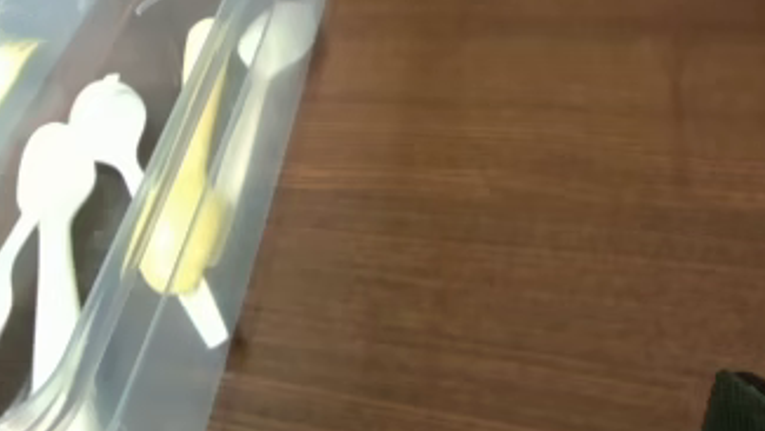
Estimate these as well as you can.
What about the spoon located at (x=107, y=118), within 200 millimeters of the jaw tips? Reply YES or NO. NO
